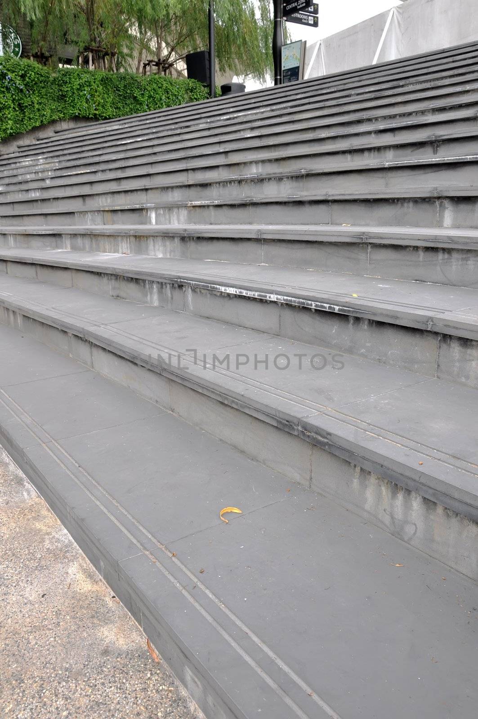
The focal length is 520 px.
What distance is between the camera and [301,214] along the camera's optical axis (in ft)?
15.5

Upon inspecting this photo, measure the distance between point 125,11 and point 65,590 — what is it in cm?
2054

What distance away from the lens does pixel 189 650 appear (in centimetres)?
140

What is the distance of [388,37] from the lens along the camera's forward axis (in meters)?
15.8

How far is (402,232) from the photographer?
130 inches

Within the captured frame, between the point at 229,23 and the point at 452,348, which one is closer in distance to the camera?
the point at 452,348

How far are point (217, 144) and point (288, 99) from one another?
7.22 ft

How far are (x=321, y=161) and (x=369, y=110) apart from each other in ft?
5.84

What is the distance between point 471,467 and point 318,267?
2475 millimetres

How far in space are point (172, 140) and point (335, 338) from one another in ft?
25.2

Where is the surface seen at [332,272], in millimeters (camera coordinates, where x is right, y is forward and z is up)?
(678, 3758, 634)

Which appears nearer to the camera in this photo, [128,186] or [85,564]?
[85,564]

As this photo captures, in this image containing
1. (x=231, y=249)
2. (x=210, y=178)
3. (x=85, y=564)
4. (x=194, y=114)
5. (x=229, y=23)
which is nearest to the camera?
(x=85, y=564)

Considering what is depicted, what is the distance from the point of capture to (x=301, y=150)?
5.78 meters

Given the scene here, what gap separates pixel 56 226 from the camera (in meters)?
7.96

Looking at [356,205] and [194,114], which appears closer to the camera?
[356,205]

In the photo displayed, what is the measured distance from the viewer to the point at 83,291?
16.9ft

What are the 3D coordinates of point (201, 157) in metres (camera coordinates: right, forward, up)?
(-0.56, 7.59, 2.96)

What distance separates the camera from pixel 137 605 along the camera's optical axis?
1659mm

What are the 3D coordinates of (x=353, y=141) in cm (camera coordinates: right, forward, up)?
(128, 577, 243)

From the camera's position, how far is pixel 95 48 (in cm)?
1883

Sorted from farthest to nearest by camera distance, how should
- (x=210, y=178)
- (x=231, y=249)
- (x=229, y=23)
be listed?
1. (x=229, y=23)
2. (x=210, y=178)
3. (x=231, y=249)

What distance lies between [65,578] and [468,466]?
1480 millimetres
